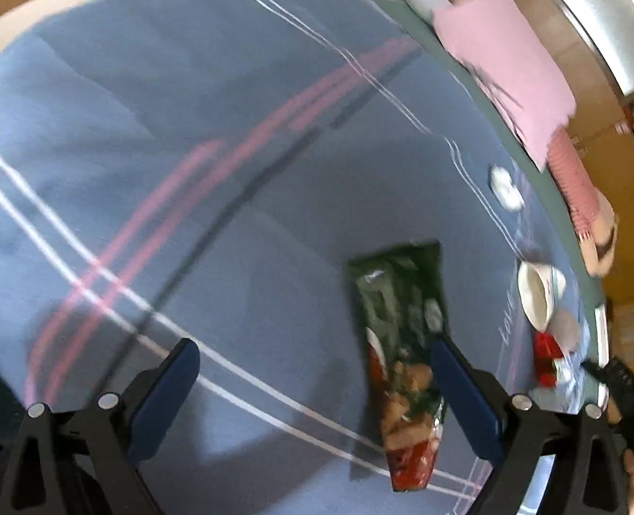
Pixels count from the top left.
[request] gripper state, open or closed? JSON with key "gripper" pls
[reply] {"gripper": "open"}
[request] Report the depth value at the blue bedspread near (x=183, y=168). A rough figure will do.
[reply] 15 cm
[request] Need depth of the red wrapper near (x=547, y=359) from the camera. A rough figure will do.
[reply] 28 cm
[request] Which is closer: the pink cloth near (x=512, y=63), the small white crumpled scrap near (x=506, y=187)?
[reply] the small white crumpled scrap
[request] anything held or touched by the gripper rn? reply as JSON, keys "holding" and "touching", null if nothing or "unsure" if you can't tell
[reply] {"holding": null, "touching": "unsure"}
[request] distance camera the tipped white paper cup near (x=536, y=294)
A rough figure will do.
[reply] 30 cm
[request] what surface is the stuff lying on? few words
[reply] blue cloth with pink and white stripes
